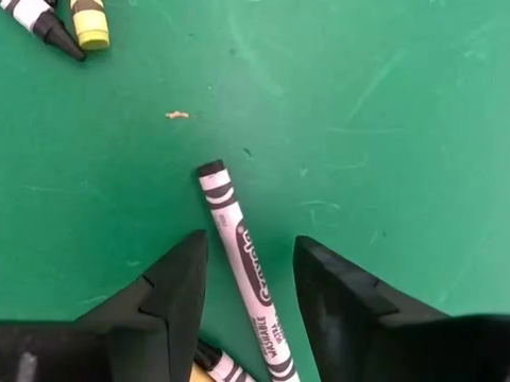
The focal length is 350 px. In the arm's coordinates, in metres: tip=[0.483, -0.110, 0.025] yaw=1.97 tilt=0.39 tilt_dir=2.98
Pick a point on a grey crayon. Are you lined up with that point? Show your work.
Grey crayon: pixel (241, 264)
Where the gripper would land: (242, 251)
Error right in the image ≈ -0.003 m
Error up in the image ≈ -0.002 m
Image right, in the arm's axes = (cos(yaw), sin(yaw)) = (cos(1.97), sin(1.97)) = (-0.389, 0.921)
Image up, in the arm's axes = (-sin(yaw), cos(yaw)) = (-0.921, -0.389)
Move = error right × image right + error up × image up = -0.003 × (-0.389, 0.921) + (-0.002) × (-0.921, -0.389) = (0.003, -0.002) m
New position = tip + move = (0.483, -0.110) + (0.003, -0.002) = (0.486, -0.112) m
Distance to move = √(0.003² + (-0.002)²) = 0.004 m
Lined up (within 0.02 m)? 0.004 < 0.02, so yes
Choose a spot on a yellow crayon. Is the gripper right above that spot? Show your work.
Yellow crayon: pixel (89, 24)
Where the gripper would land: (242, 251)
Error right in the image ≈ -0.044 m
Error up in the image ≈ 0.061 m
Image right, in the arm's axes = (cos(yaw), sin(yaw)) = (cos(1.97), sin(1.97)) = (-0.389, 0.921)
Image up, in the arm's axes = (-sin(yaw), cos(yaw)) = (-0.921, -0.389)
Move = error right × image right + error up × image up = -0.044 × (-0.389, 0.921) + 0.061 × (-0.921, -0.389) = (-0.039, -0.064) m
New position = tip + move = (0.483, -0.110) + (-0.039, -0.064) = (0.444, -0.174) m
Distance to move = √((-0.039)² + (-0.064)²) = 0.075 m
Lined up (within 0.02 m)? 0.075 ≥ 0.02, so no
